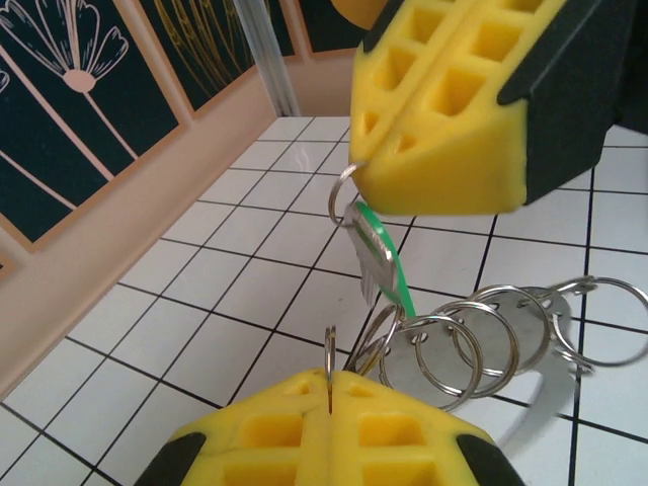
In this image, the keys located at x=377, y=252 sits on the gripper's right.
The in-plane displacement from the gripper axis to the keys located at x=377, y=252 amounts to 0.5 in to the right and 1.0 in up.
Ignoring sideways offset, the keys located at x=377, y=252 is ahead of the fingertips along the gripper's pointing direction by 0.9 in.
